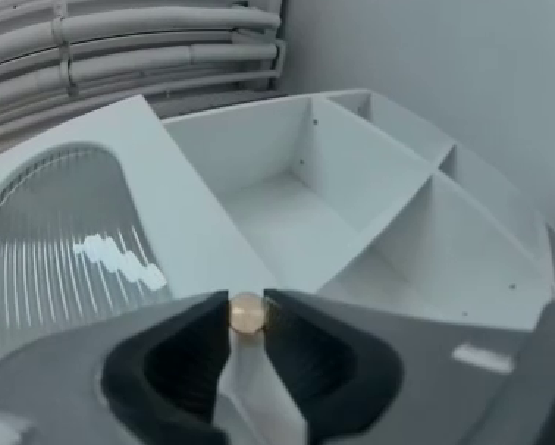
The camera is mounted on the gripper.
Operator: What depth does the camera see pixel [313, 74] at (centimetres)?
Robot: Estimated at 106.9 cm.
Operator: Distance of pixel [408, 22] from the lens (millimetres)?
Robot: The depth is 630 mm.
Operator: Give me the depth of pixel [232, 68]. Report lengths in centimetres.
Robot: Close to 94.1 cm.
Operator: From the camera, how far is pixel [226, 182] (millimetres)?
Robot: The camera is 519 mm from pixel [226, 182].
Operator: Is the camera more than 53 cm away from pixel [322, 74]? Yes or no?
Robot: yes
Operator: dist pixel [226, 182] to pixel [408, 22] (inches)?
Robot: Roughly 37.9 in.
